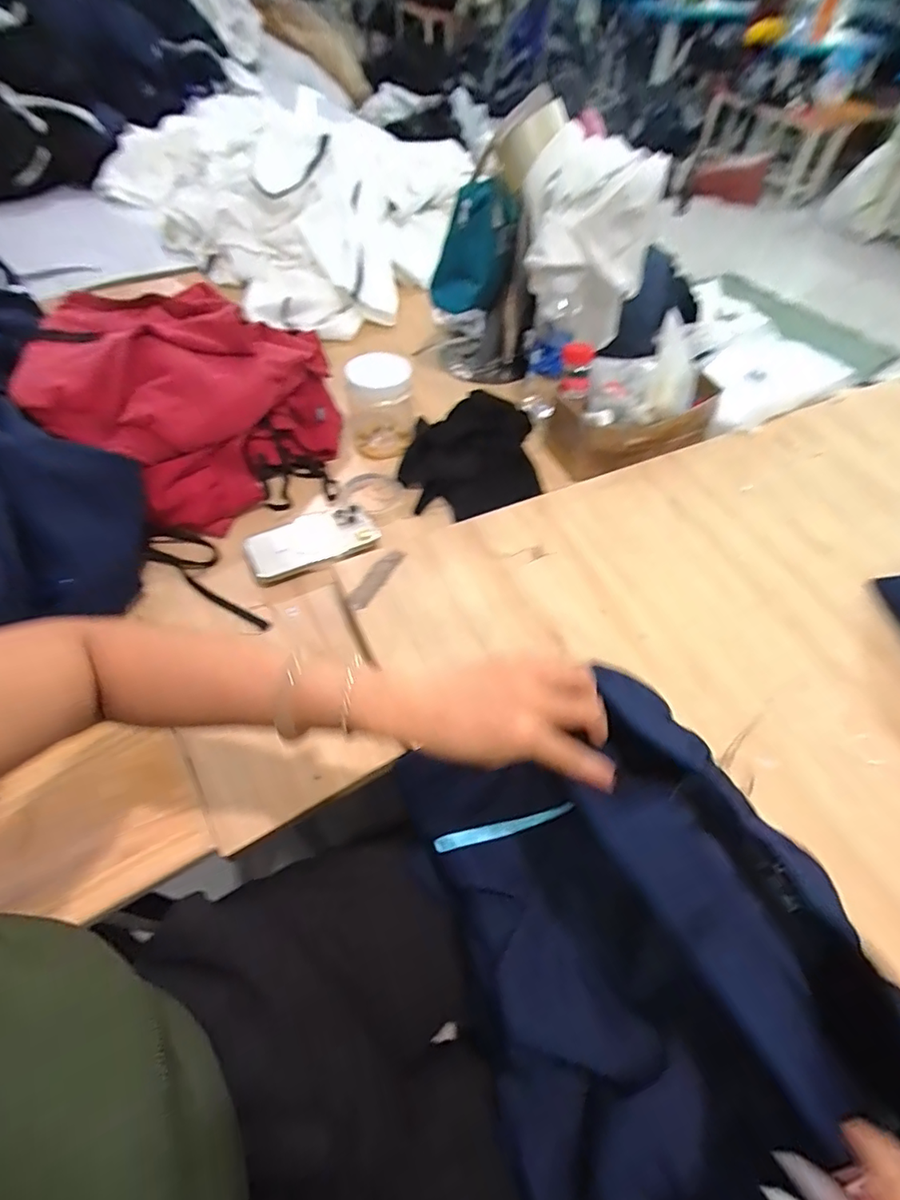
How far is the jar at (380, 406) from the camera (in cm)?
84.0
